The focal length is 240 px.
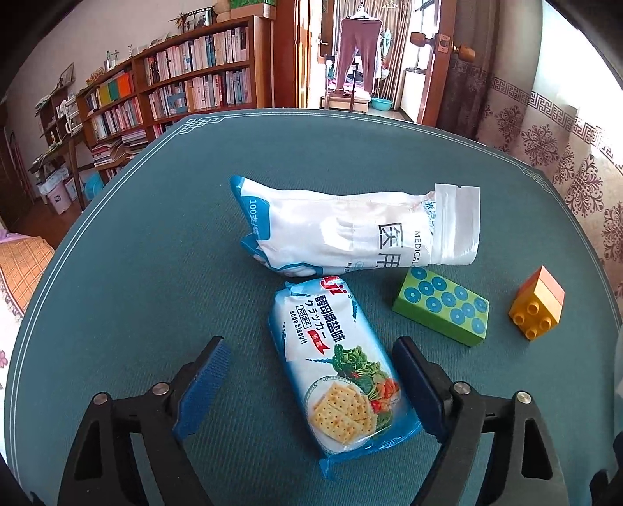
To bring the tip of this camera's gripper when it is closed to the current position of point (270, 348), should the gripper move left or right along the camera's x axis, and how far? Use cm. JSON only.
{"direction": "left", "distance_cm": 2.2}

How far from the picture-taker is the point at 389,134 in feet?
0.94

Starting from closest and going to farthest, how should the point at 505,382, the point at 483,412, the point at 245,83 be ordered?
the point at 483,412, the point at 505,382, the point at 245,83

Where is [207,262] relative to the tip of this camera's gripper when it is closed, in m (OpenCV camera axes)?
(-0.072, -0.043, 0.022)

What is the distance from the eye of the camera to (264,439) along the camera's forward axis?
0.09m

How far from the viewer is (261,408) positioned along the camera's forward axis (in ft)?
0.33

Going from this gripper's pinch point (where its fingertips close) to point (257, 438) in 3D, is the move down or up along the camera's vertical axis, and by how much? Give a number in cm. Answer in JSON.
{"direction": "down", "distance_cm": 4.3}

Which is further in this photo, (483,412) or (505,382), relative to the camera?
(505,382)

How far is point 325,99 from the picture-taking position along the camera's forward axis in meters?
2.48

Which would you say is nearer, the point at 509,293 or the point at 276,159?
the point at 509,293

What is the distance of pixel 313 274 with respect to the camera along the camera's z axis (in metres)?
0.12

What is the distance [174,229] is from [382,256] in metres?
0.16

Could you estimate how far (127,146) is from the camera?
3.863ft

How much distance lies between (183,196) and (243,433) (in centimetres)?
20.3

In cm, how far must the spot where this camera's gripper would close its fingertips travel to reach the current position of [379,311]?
4.1

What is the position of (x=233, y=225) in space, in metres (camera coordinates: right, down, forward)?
(-0.061, -0.036, 0.172)

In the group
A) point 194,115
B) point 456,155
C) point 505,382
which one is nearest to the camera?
point 505,382

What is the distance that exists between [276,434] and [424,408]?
0.07 meters

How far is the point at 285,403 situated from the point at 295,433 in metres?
0.02

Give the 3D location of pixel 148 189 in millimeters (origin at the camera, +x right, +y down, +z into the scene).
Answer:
(-183, -93, 208)

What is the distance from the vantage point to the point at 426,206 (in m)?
0.12

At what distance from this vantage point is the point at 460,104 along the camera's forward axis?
23.49 inches

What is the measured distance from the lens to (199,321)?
127 millimetres

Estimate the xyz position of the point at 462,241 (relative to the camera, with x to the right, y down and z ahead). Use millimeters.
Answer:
(84, -18, 116)

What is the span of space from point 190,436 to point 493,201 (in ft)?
1.11

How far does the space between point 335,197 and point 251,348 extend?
0.295ft
